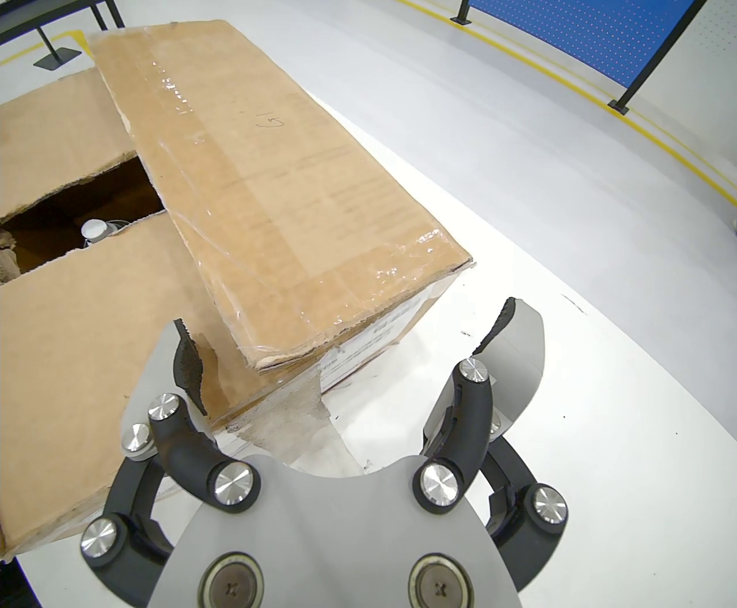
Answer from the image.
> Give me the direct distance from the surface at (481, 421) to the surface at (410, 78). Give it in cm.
223.4 cm
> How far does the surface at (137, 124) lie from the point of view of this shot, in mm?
159 mm
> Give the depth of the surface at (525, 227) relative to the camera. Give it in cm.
126.7 cm
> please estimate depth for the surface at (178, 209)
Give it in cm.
13.6 cm
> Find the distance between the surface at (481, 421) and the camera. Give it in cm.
7.1 cm
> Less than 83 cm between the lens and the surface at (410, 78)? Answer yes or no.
no
